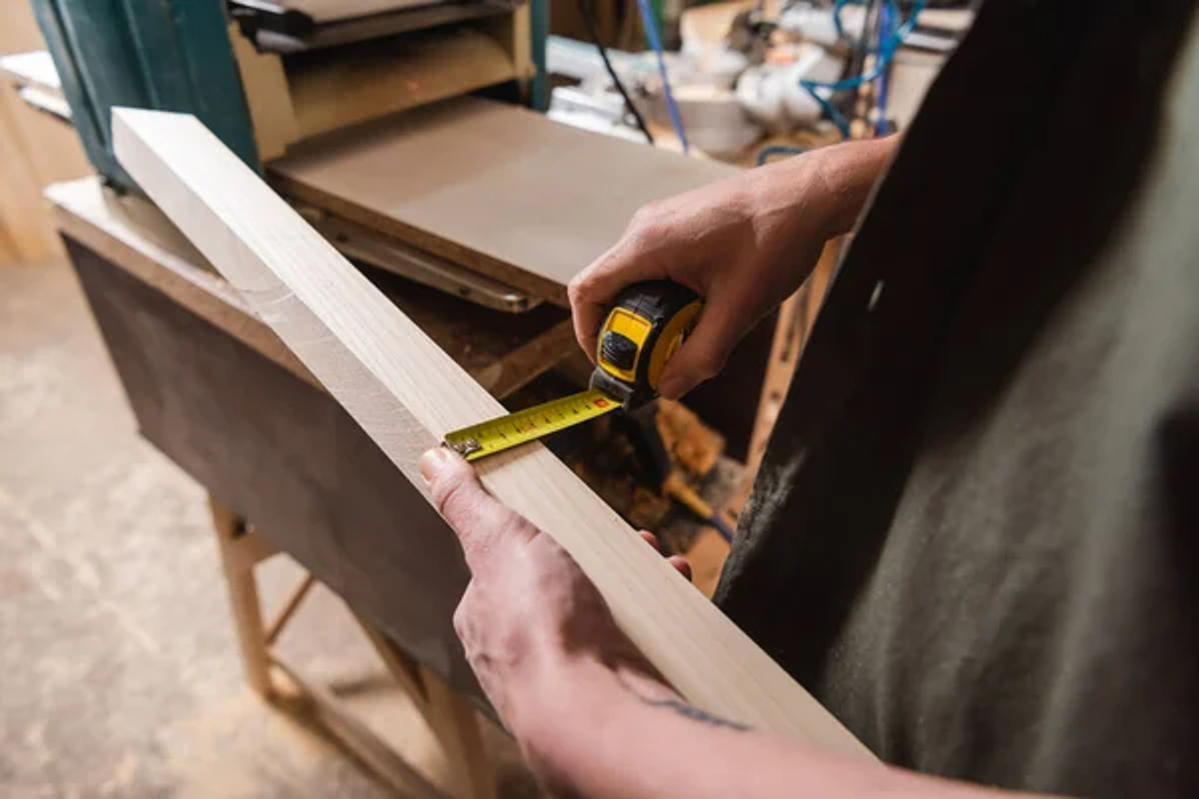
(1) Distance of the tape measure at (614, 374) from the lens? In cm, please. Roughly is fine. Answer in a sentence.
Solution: The tape measure at (614, 374) lies at roughly 65cm from the camera.
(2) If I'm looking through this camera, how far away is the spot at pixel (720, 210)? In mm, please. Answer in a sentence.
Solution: In camera coordinates, the spot at pixel (720, 210) has a depth of 633mm.
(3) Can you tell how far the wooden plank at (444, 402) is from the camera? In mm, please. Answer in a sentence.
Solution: The wooden plank at (444, 402) sits 596mm from the camera.
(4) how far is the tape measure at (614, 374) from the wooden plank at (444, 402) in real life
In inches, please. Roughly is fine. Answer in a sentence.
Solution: The distance from the wooden plank at (444, 402) to the tape measure at (614, 374) is 5in.
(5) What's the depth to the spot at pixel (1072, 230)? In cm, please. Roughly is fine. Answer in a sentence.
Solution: In this image, the depth of the spot at pixel (1072, 230) is roughly 42cm.
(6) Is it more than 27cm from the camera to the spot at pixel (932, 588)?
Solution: yes
